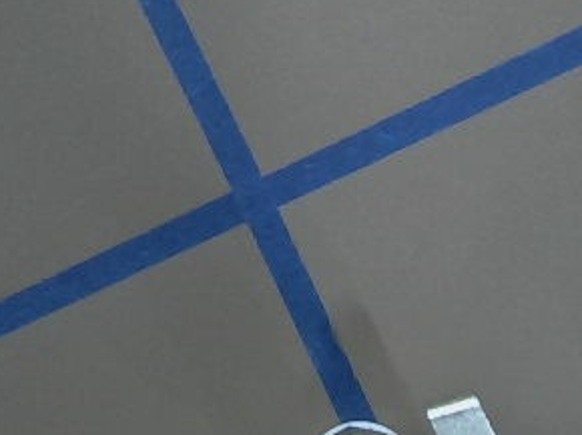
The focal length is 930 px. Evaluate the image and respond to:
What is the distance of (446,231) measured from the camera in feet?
0.875

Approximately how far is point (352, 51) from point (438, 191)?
0.047 meters

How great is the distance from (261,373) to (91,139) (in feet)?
0.281

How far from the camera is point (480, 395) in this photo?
0.269 m

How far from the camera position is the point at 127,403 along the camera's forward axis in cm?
27.7

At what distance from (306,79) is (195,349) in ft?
0.282

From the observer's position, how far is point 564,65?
0.856 feet

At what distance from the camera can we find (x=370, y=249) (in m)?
0.269

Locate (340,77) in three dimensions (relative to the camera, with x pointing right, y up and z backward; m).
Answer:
(0.014, 0.041, -0.266)

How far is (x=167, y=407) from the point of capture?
0.907ft

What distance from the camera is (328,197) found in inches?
10.57

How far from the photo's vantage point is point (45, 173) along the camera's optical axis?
27.4 cm

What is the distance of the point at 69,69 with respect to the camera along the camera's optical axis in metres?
0.272

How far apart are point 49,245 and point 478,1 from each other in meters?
0.144

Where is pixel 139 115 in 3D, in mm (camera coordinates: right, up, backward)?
(-45, 30, -271)

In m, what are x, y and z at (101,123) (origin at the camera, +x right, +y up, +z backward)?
(-0.056, 0.028, -0.272)

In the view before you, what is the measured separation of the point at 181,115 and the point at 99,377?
3.24 inches

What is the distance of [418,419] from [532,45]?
113mm
